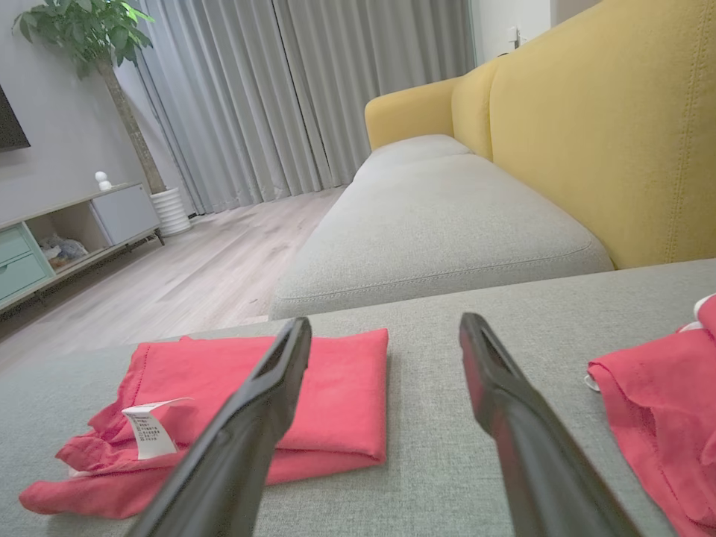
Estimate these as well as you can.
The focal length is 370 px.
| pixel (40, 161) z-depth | 2454 millimeters |
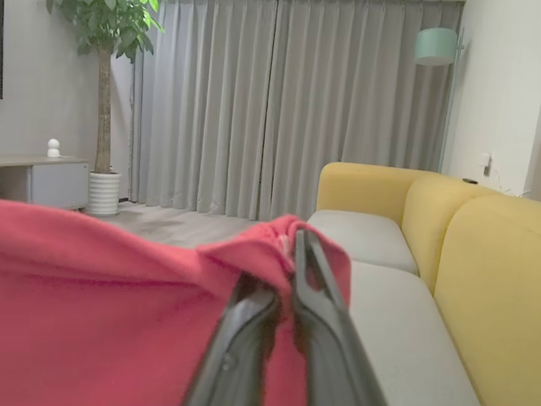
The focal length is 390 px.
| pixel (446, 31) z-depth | 2738 millimeters |
